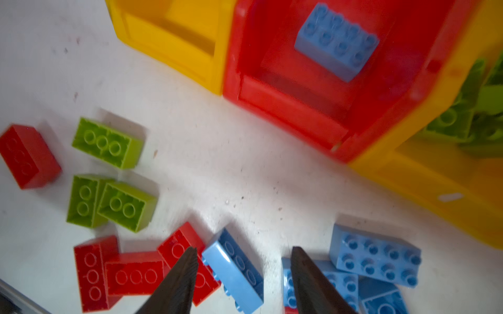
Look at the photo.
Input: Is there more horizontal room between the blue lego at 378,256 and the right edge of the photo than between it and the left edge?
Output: No.
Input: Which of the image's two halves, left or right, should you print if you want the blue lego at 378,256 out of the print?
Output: Left.
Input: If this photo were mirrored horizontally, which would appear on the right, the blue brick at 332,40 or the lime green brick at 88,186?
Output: The lime green brick.
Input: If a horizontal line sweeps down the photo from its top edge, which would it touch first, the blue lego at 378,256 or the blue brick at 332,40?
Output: The blue brick.
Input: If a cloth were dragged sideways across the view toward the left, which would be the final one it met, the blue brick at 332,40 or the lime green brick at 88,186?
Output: The lime green brick.
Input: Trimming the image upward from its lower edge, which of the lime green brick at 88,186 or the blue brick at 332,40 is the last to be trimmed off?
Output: The blue brick.
